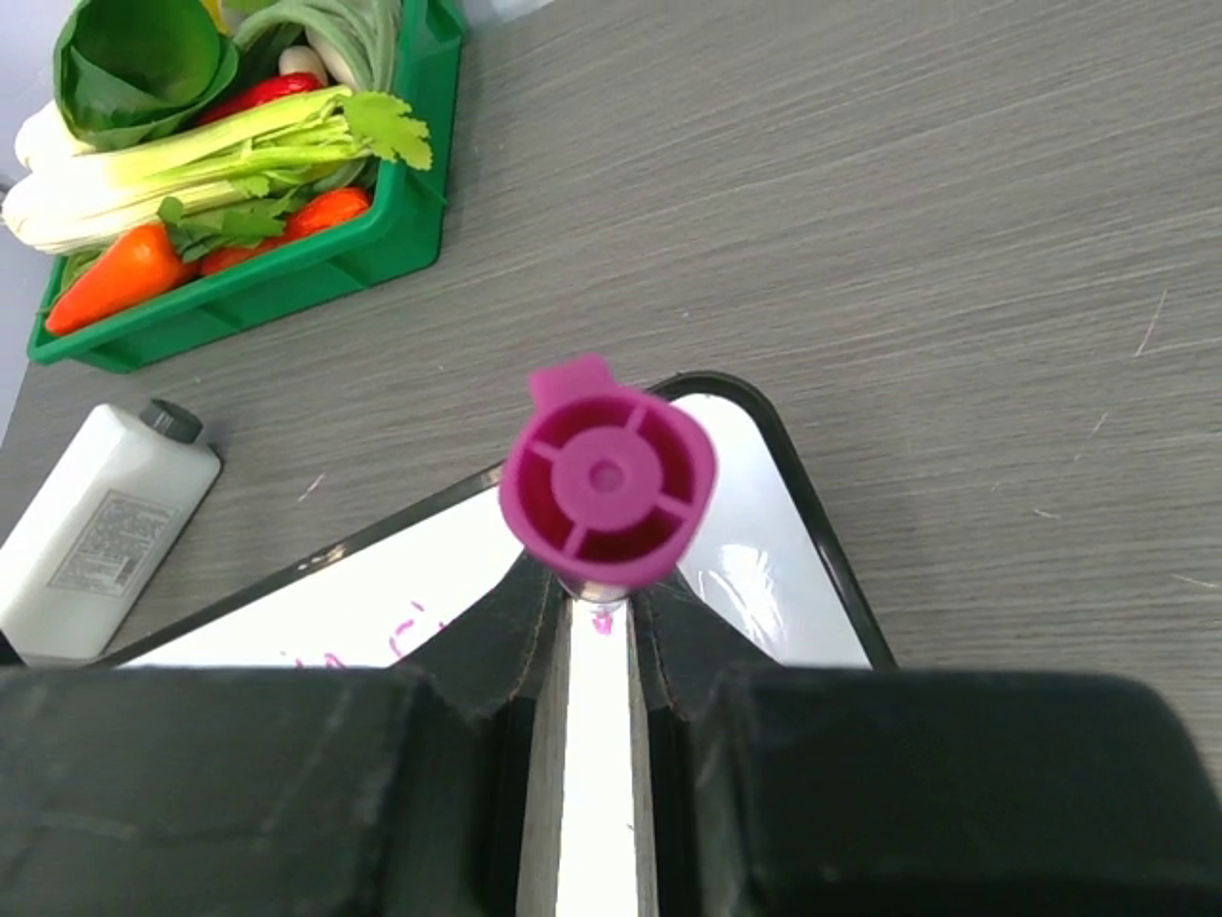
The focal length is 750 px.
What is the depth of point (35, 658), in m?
0.49
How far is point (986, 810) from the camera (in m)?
0.03
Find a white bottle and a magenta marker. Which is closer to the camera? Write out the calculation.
White bottle: pixel (111, 507), depth ≈ 46.1 cm
Magenta marker: pixel (608, 469), depth ≈ 6.0 cm
Depths: 6.0 < 46.1
Closer: magenta marker
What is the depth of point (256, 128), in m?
0.47
